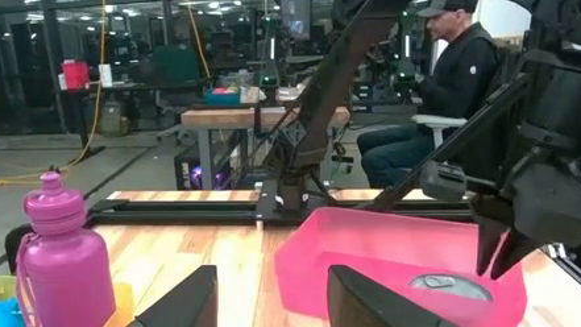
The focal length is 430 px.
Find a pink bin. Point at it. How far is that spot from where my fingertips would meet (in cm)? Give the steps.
Where the fingertips would meet: pixel (279, 284), depth ≈ 11.0 cm
Pink bin: pixel (394, 253), depth ≈ 60.0 cm
Ahead = object depth − fingertip depth = 60.0 − 11.0 = 49.0 cm
Right of the fingertips ≈ 20.8 cm
Down from the fingertips ≈ 4.3 cm
Distance = √(ahead² + right² + down²) = √(49.0² + 20.8² + 4.3²) = 53.4 cm
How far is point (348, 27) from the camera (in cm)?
51.0
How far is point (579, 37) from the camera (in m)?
0.31
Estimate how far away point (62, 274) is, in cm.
37.1
